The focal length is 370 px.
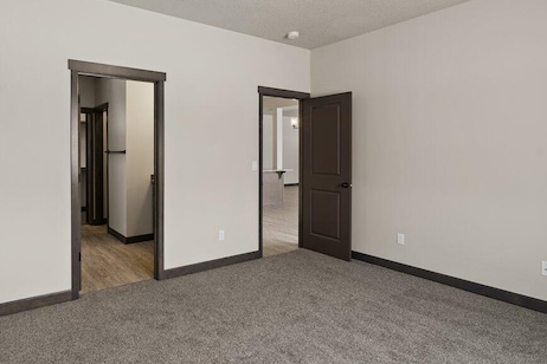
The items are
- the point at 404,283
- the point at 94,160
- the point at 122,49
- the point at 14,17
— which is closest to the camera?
the point at 14,17

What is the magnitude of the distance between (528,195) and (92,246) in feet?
16.3

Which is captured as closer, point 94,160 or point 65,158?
point 65,158

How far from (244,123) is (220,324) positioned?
240 centimetres

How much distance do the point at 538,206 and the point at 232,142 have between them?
293 cm

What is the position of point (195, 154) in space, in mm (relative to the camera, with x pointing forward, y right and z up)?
(4048, -869, 313)

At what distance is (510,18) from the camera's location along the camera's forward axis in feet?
11.3

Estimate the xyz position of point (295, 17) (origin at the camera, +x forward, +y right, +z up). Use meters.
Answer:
(3.89, 0.22, 1.76)

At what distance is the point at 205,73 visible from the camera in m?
4.05

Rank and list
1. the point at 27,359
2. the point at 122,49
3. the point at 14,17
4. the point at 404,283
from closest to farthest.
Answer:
the point at 27,359 → the point at 14,17 → the point at 122,49 → the point at 404,283

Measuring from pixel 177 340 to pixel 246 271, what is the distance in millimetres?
1645

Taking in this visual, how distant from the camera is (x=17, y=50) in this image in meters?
2.77

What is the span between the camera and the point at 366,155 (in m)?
4.68

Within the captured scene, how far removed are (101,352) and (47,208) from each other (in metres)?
1.35

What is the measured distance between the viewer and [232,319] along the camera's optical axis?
9.85ft

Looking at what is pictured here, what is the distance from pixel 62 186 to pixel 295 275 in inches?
98.5

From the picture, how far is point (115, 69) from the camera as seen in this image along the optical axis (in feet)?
11.0

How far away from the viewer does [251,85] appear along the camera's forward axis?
14.8 ft

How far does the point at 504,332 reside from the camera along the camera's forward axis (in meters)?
3.03

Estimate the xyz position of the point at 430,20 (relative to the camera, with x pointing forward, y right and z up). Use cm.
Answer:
(395, 161, 169)

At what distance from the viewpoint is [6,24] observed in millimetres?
2707

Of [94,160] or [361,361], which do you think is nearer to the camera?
[361,361]

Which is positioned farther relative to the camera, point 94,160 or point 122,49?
point 94,160
